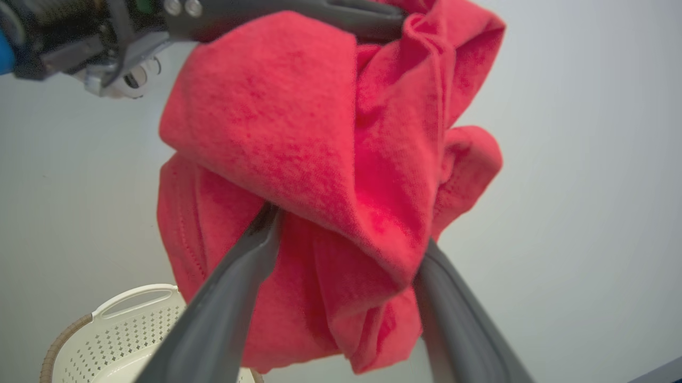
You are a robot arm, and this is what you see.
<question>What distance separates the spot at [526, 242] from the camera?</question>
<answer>20.1 inches</answer>
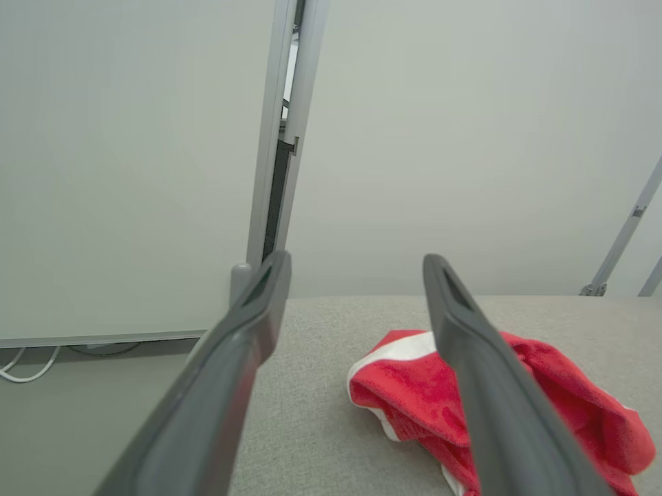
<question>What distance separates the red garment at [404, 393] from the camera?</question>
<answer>8.0 inches</answer>
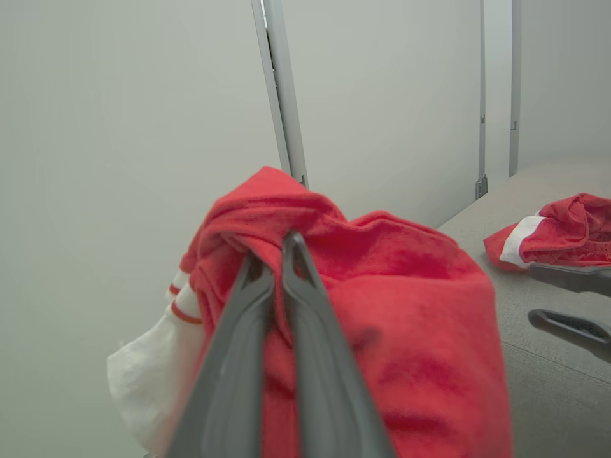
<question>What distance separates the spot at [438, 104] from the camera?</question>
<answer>45.4 inches</answer>
